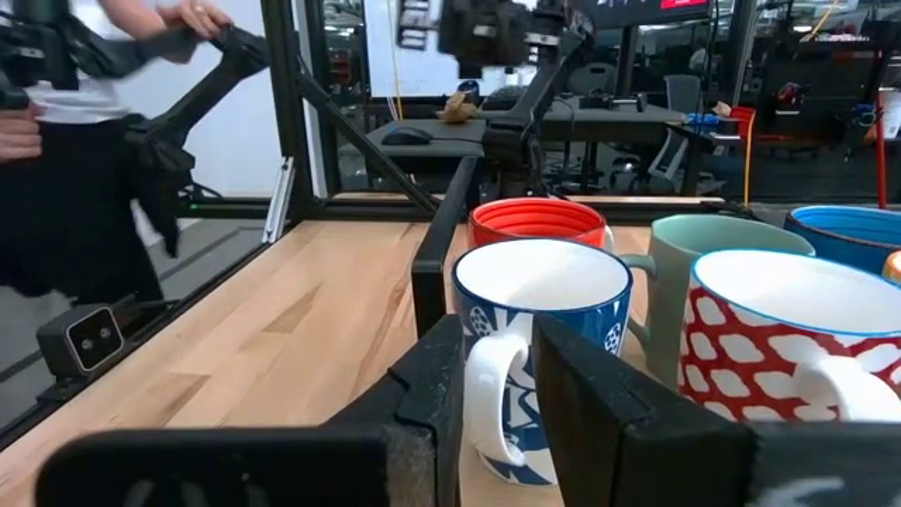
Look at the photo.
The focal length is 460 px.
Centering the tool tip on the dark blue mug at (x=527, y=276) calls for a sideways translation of 1 in right.
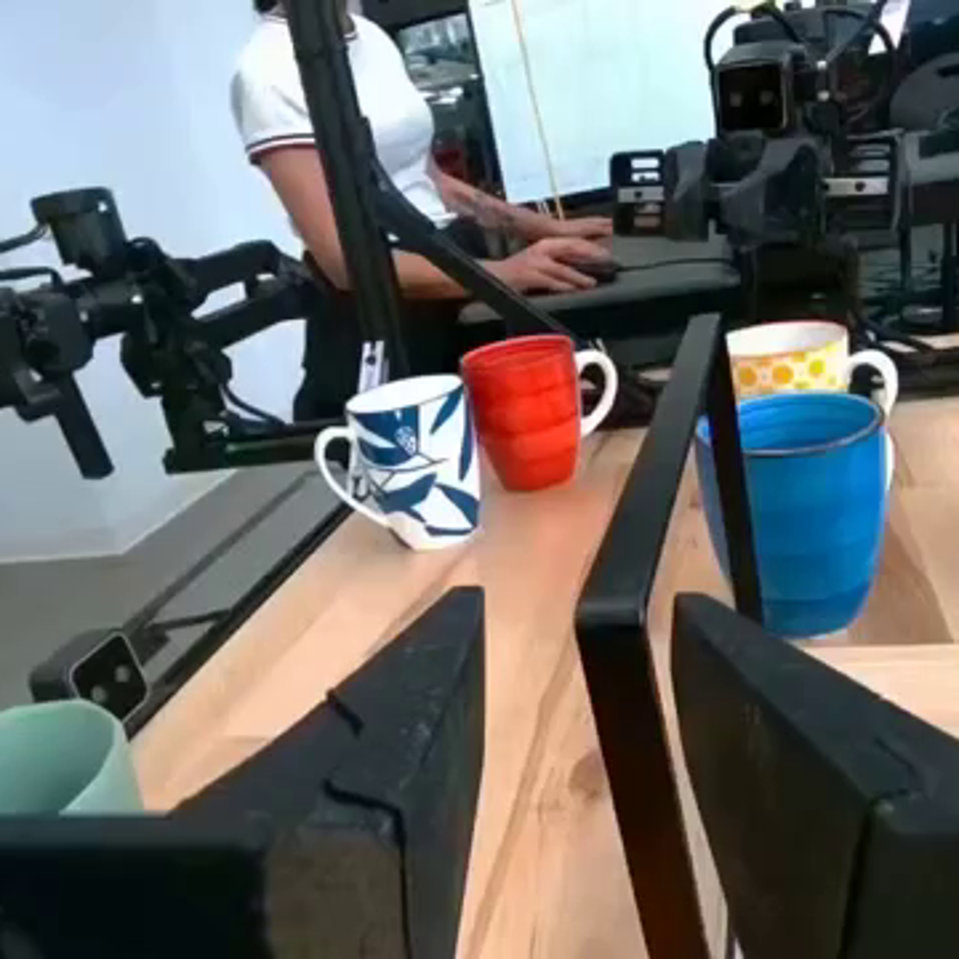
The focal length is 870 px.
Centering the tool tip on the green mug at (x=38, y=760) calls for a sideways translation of 7 in left.
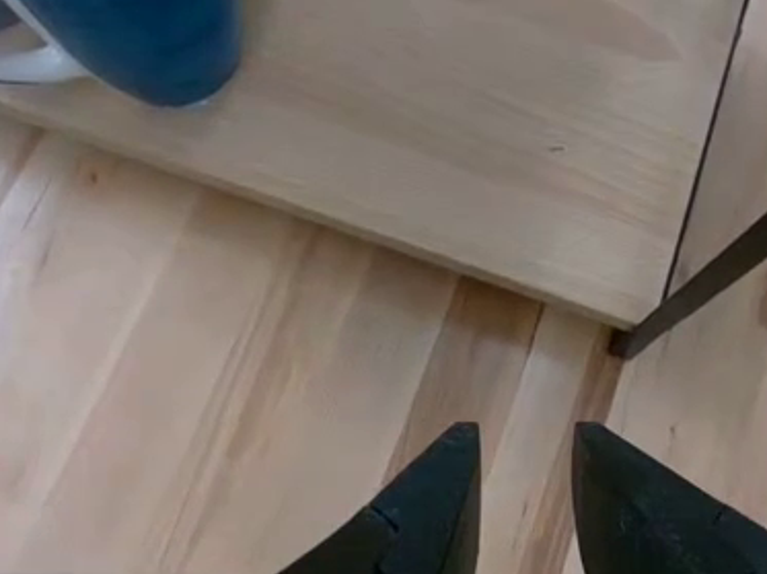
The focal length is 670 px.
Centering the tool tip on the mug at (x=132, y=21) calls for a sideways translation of 5 in left.
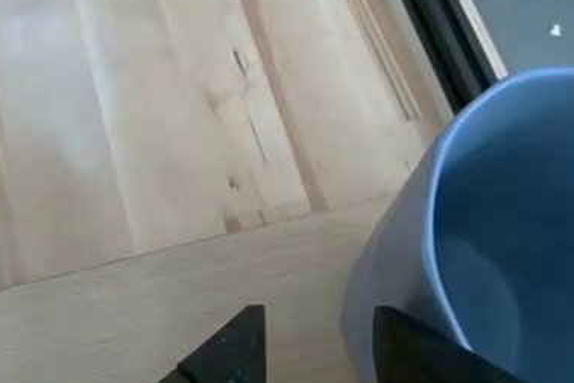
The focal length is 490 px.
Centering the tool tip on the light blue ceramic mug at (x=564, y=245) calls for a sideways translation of 3 in right.
